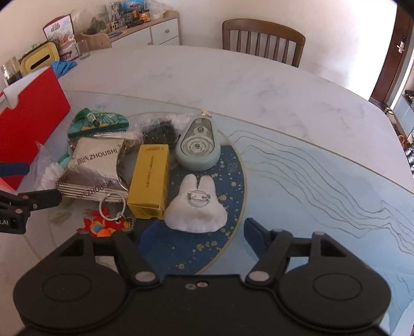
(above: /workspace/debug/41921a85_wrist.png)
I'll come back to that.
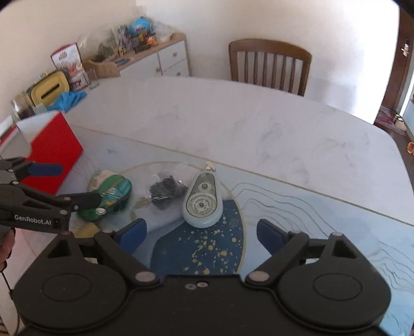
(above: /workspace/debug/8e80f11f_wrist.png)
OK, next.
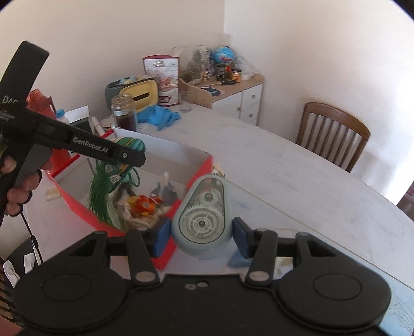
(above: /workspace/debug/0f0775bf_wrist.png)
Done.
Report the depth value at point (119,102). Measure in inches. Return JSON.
{"result_in": 16.6}
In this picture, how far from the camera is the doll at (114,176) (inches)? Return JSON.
{"result_in": 8.7}
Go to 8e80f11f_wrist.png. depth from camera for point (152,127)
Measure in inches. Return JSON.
{"result_in": 14.9}
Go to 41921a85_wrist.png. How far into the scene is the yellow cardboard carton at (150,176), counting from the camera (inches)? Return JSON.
{"result_in": 6.7}
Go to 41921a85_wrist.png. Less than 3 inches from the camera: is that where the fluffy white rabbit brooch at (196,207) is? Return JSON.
{"result": false}
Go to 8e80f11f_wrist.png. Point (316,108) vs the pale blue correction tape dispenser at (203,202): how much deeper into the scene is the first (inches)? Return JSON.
{"result_in": 5.4}
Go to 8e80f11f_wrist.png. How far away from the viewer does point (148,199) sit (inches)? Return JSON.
{"result_in": 10.5}
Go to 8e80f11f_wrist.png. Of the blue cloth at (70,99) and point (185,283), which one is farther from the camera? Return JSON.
{"result": "blue cloth at (70,99)"}
